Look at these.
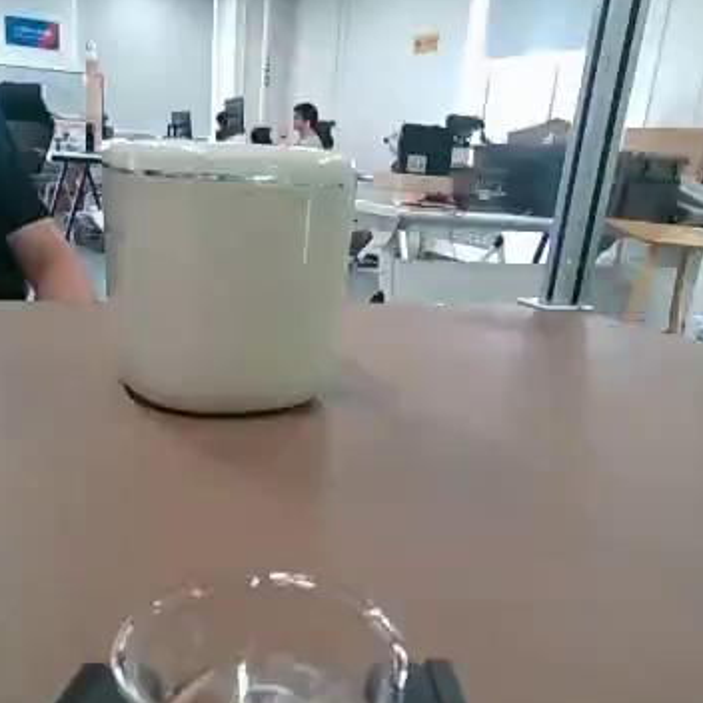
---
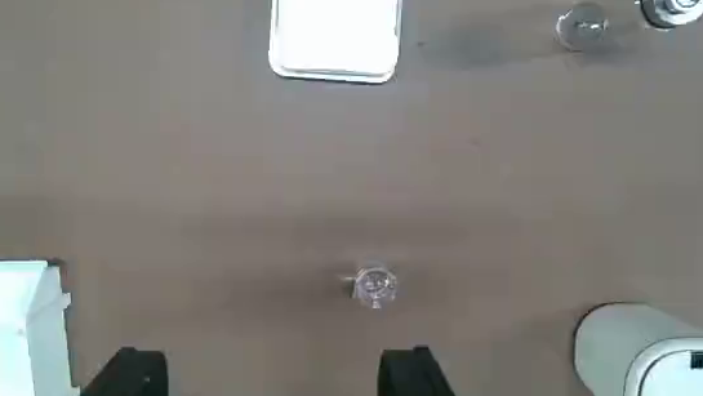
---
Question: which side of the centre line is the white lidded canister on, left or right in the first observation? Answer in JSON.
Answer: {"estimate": "left"}

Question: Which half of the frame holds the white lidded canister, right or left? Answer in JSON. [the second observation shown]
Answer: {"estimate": "right"}

